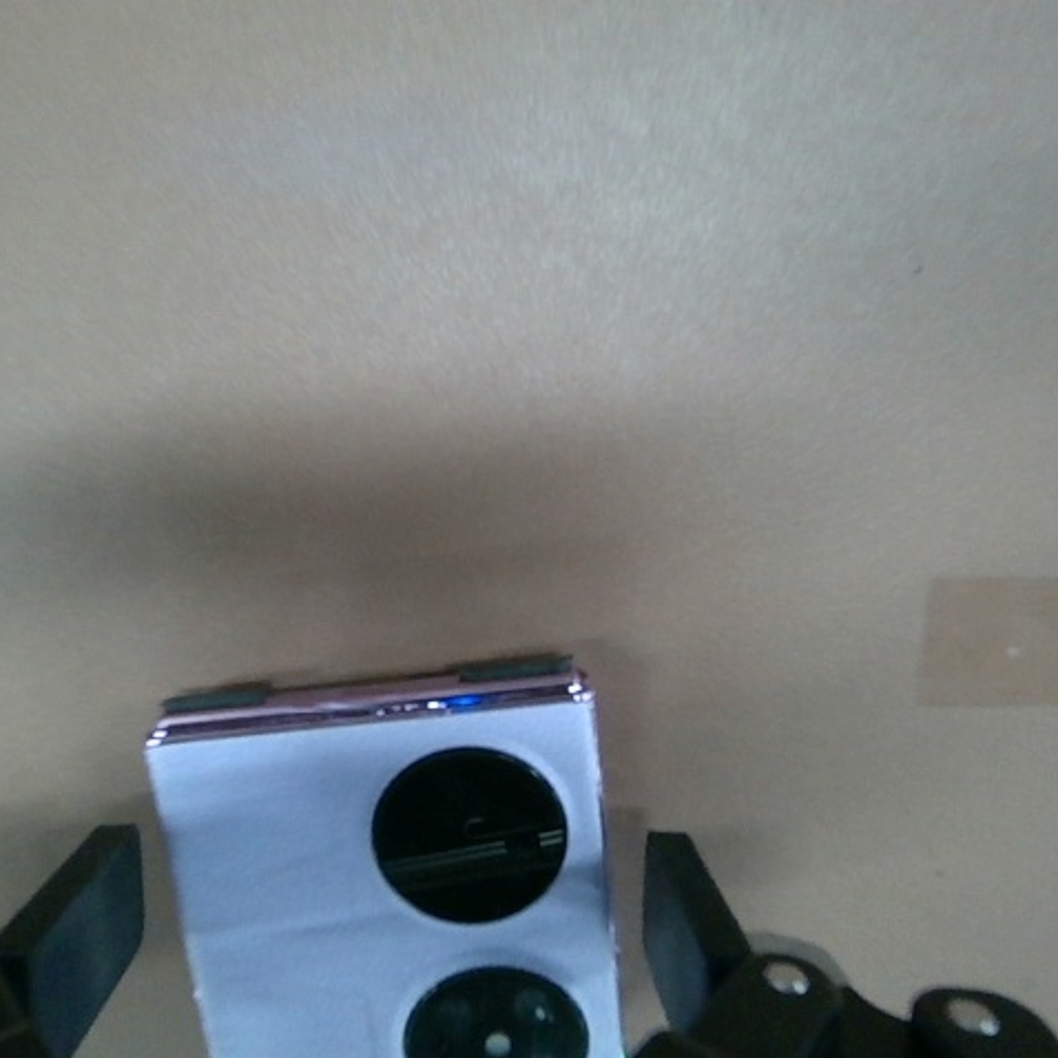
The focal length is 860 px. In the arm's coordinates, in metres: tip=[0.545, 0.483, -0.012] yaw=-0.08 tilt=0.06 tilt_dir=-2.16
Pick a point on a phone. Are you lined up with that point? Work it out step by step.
Phone: pixel (390, 868)
Where the gripper would land: (400, 846)
Offset right in the picture ≈ 0.000 m
Offset up in the picture ≈ 0.008 m, after correcting for the viewing angle (in raw pixels, the point is below the landing spot)
Picture right, in the arm's axes = (cos(yaw), sin(yaw)) = (cos(-0.08), sin(-0.08)) = (0.997, -0.080)
Picture up, in the arm's axes = (-sin(yaw), cos(yaw)) = (0.080, 0.997)
Move = offset right × picture right + offset up × picture up = 0.000 × (0.997, -0.080) + 0.008 × (0.080, 0.997) = (0.001, 0.008) m
Goal = tip + move = (0.545, 0.483) + (0.001, 0.008) = (0.546, 0.491) m
Distance to move = √(0.001² + 0.008²) = 0.008 m
Lined up (within 0.02 m)? 0.008 < 0.02, so yes
